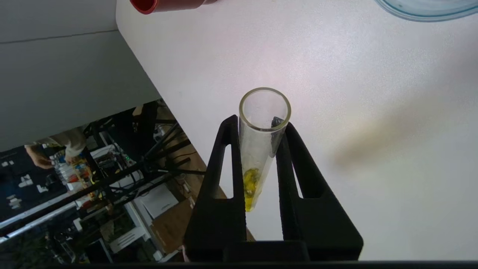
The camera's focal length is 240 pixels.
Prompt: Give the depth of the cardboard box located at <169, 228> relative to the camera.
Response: 2.388 m.

